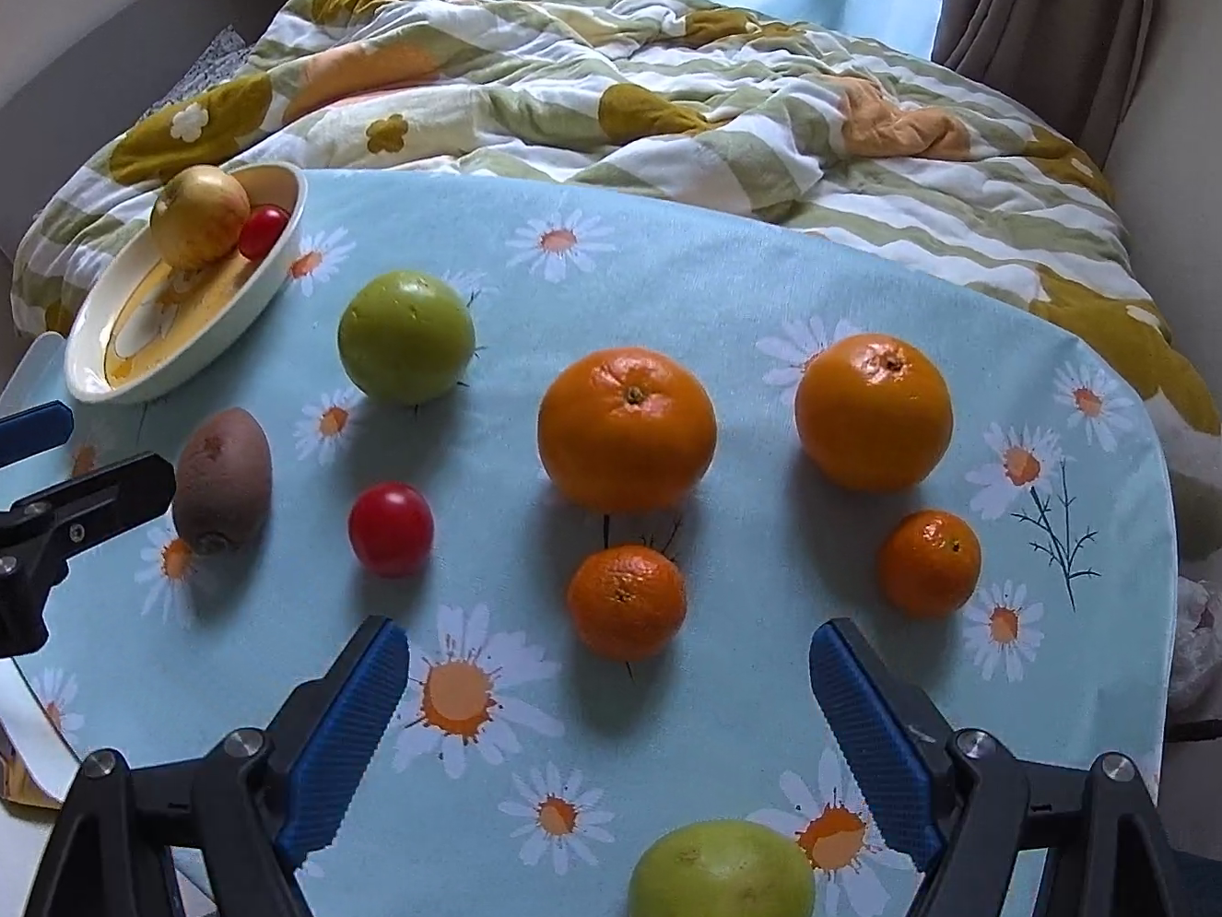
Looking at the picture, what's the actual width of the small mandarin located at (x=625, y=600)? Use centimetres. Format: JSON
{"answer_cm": 3.6}

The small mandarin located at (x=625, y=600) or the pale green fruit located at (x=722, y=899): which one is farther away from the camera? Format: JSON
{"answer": "small mandarin"}

